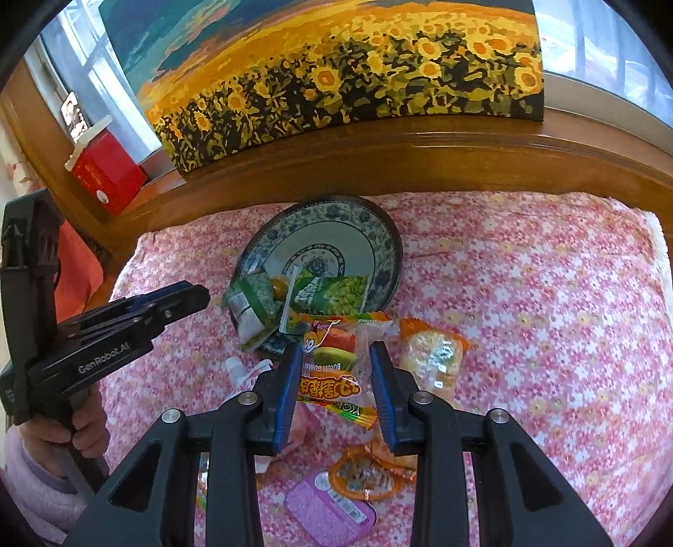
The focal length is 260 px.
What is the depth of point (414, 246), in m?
0.22
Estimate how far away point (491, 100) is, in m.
0.17
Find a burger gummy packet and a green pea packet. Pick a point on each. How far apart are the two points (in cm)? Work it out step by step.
Burger gummy packet: pixel (335, 381), depth ≈ 10.4 cm
Green pea packet: pixel (311, 295), depth ≈ 18.8 cm
Difference across the image ≈ 3.7 cm
Depth difference = 18.8 − 10.4 = 8.4 cm
Total distance = √(difference across the image² + depth difference²) = √(3.7² + 8.4²) = 9.2 cm
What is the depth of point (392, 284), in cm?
19.4
